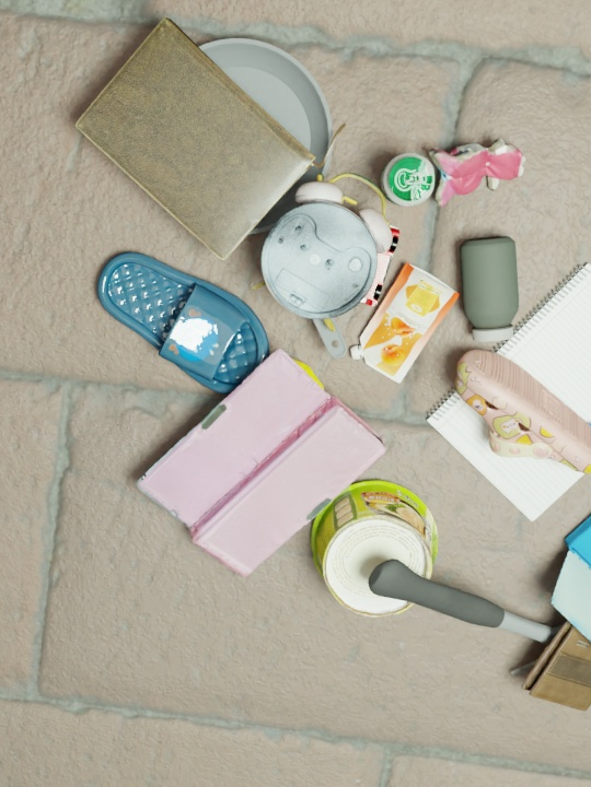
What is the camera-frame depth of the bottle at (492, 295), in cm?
108.1
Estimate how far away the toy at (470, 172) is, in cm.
106.8
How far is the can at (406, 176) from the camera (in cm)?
104.3
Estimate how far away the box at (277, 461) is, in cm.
111.1
